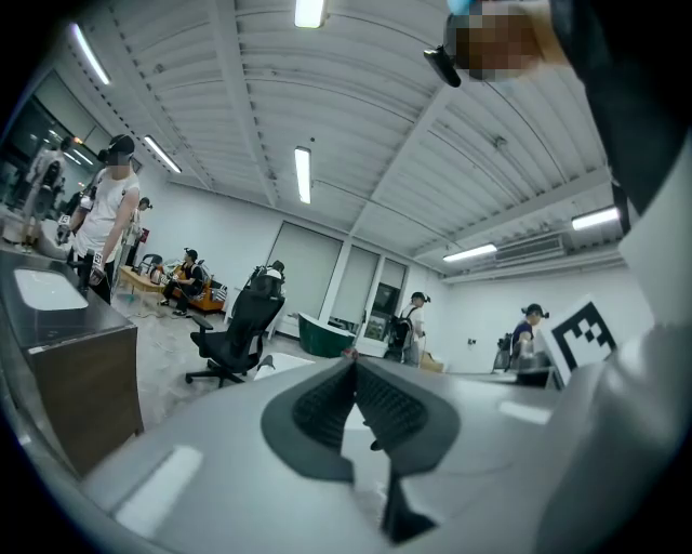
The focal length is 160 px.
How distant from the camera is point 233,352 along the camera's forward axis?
3.251 ft

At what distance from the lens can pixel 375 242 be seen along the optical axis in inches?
146.16

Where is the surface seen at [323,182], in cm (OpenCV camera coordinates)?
(-36.3, -138.2, 215.0)

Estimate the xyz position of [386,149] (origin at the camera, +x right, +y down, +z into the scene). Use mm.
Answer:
(419, -1428, 1523)

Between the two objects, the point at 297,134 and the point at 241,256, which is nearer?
the point at 297,134

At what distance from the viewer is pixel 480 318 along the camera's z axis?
2.991 m

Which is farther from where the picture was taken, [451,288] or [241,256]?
[451,288]

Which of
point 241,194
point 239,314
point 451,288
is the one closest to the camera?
point 239,314

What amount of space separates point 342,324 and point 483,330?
10.351 feet

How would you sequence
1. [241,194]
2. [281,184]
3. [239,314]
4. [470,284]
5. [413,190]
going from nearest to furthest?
[239,314] → [413,190] → [281,184] → [241,194] → [470,284]

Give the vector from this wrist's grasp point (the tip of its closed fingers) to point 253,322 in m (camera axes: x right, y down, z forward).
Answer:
(-0.732, 0.292, 1.004)

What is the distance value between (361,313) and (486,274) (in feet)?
9.486

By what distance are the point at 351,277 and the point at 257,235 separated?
93.14 inches

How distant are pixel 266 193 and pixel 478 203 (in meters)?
3.490

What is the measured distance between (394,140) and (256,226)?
3.236m

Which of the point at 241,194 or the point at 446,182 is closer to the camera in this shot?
the point at 446,182

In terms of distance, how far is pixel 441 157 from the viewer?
4.522ft

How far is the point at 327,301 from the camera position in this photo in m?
3.557

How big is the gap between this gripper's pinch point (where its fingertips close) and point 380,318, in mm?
3980

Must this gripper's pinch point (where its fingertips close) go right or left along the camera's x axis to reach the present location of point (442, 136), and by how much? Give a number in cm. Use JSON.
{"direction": "right", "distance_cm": 89.6}

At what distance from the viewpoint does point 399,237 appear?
348.4cm

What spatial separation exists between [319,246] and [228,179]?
254.3 centimetres

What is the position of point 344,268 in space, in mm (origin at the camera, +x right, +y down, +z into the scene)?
(-105, -202, 3735)

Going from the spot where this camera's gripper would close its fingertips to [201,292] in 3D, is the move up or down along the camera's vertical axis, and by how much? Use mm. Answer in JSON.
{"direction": "down", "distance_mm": 224}

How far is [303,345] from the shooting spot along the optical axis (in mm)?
2812

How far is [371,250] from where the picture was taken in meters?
3.936

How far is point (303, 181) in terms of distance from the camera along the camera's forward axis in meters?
1.994
